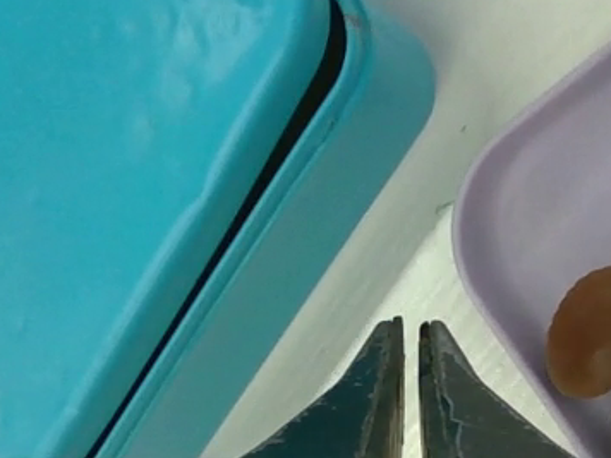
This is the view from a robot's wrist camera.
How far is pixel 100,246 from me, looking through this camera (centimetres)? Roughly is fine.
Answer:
In this image, the depth of pixel 100,246 is roughly 19 centimetres.
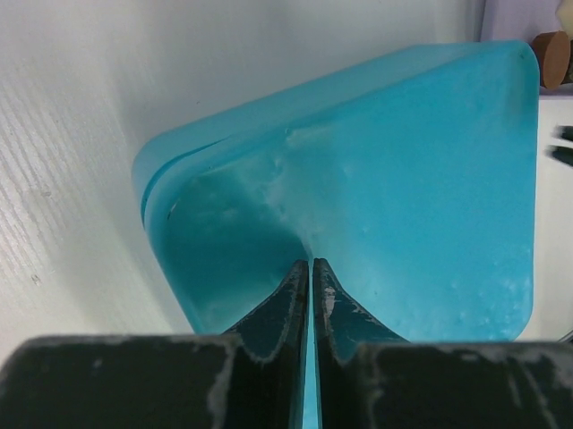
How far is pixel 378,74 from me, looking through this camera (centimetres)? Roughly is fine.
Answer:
In this image, the depth of pixel 378,74 is roughly 17 centimetres.
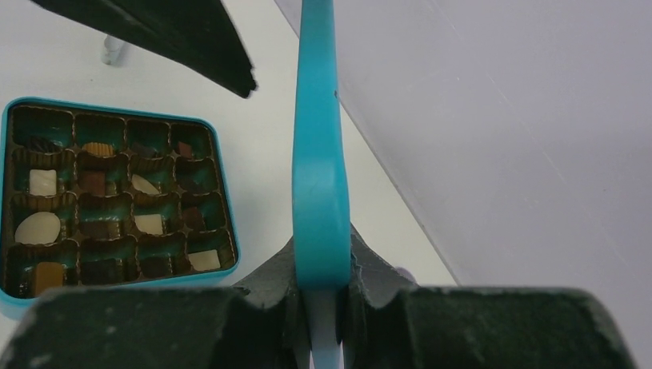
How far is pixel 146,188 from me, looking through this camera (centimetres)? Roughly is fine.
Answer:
In this image, the depth of pixel 146,188 is roughly 36 centimetres.
